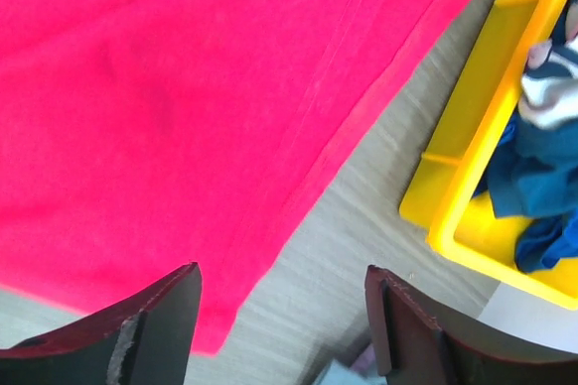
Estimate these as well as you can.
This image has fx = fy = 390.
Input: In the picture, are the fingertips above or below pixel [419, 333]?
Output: Above.
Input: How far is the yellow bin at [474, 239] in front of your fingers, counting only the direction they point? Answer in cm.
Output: 14.8 centimetres.
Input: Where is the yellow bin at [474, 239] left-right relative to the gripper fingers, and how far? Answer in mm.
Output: 177 millimetres right.
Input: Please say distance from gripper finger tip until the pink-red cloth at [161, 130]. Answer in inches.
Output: 4.7 inches.
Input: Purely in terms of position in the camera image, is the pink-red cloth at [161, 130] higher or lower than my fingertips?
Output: Higher.
